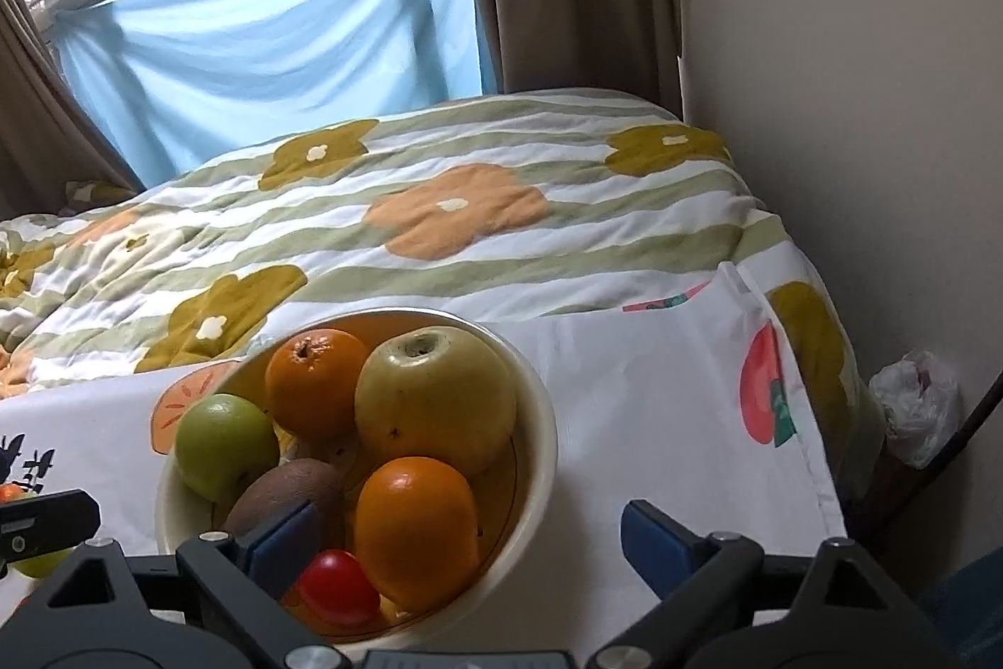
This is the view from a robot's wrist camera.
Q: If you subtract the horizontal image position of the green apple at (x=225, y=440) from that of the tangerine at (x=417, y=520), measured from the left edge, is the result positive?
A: yes
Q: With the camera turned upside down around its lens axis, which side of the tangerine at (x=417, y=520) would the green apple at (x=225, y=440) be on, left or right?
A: right
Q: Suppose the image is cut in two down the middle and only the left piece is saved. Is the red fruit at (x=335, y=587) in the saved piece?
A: yes
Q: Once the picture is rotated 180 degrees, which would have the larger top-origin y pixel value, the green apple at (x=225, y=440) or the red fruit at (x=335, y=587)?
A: the green apple
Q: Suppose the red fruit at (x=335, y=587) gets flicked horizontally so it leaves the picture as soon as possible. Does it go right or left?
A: left
